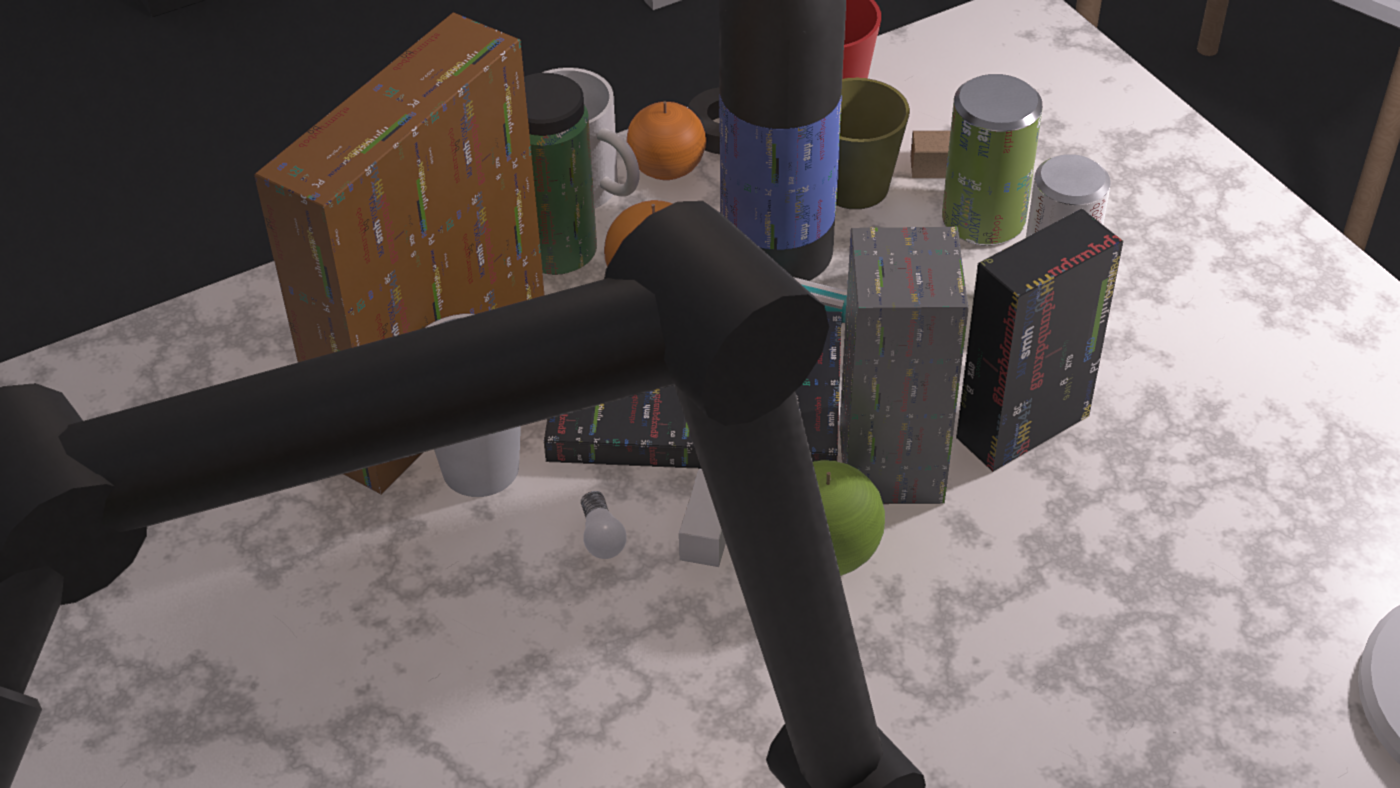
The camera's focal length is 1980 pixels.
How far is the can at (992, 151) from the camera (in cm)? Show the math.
Actual size ≈ 13.2 cm
Edge pixels: (982, 244), (1001, 74)
Apparent size = sqrt((1001 - 982)^2 + (244 - 74)^2) = 171 px
Depth = focal length * actual size / apparent size = 1980 * 13.2 / 171 = 152.8 cm
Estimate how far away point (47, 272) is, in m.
2.457
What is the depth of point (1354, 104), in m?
2.652
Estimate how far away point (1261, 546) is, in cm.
133.3
